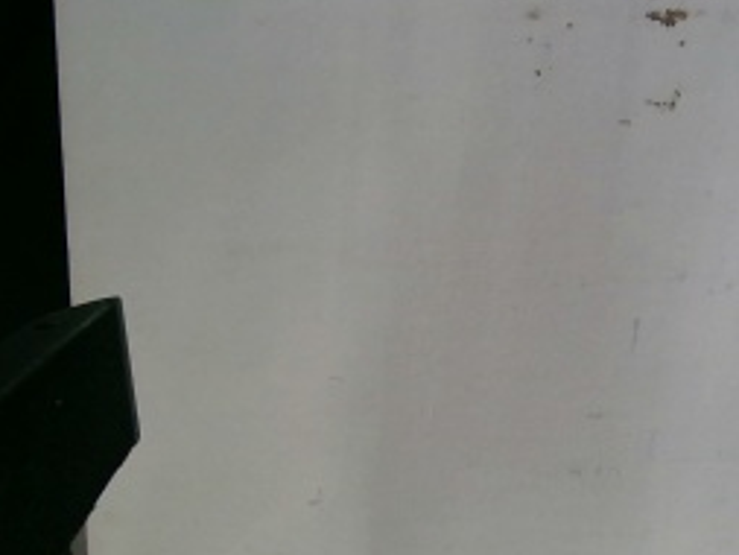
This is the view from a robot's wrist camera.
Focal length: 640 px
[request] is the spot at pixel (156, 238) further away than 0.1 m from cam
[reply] Yes.
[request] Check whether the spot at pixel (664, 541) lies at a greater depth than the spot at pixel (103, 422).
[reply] Yes.
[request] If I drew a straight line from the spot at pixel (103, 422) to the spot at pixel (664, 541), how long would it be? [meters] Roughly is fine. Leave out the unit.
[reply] 0.28
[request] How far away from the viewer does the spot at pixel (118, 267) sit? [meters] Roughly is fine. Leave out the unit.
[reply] 0.26
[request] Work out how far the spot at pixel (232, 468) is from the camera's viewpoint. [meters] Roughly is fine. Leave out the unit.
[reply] 0.27
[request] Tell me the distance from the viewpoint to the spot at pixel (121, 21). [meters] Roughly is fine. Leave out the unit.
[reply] 0.24
